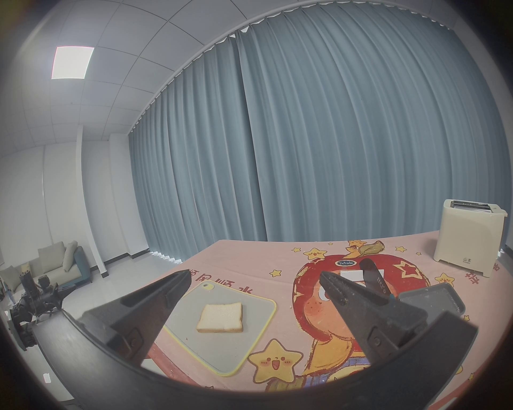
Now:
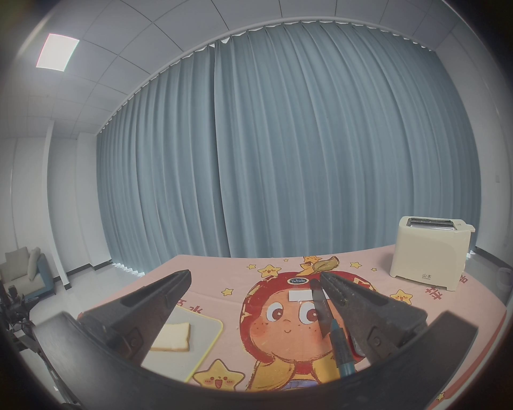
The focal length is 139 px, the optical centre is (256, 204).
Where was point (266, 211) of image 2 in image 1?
[304, 197]
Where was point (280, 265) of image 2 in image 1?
[326, 248]
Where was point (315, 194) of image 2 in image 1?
[354, 179]
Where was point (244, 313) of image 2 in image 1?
[295, 293]
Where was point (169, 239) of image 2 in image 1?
[206, 227]
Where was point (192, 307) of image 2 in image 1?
[242, 287]
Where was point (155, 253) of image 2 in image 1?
[193, 241]
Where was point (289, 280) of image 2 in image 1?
[337, 262]
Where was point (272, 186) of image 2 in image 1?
[310, 171]
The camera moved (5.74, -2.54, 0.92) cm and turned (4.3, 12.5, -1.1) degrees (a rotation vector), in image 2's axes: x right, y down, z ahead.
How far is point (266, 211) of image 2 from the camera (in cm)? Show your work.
Match in image 1: (304, 197)
Lens distortion: small
With the camera's turn undone = (304, 197) rotated by (-4.3, -12.5, 1.1) degrees = (272, 208)
Parallax in x = 272 - 266 = 6 px, too small to triangulate
Depth ≈ 108.2 cm
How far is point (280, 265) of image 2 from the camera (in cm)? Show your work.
Match in image 1: (326, 248)
Lens distortion: too large to triangulate
Depth ≈ 49.5 cm
